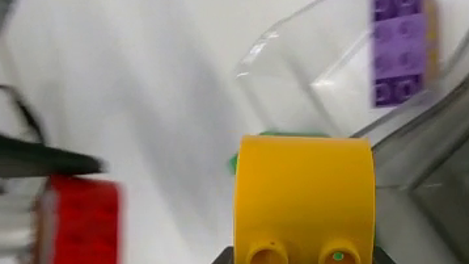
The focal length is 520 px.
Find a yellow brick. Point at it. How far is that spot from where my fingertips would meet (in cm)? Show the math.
Where the fingertips would meet: pixel (302, 256), depth ≈ 14.9 cm
Yellow brick: pixel (303, 188), depth ≈ 11.6 cm
Forward = object depth − fingertip depth = 11.6 − 14.9 = -3.3 cm
Right of the fingertips ≈ 0.1 cm
Down from the fingertips ≈ -2.0 cm
Straight-line distance = √(forward² + right² + down²) = √((-3.3)² + 0.1² + (-2.0)²) = 3.9 cm
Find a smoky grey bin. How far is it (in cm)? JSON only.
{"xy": [460, 204], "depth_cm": 28.1}
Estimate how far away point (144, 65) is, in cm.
45.2
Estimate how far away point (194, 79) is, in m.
0.412
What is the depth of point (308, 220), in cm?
11.5
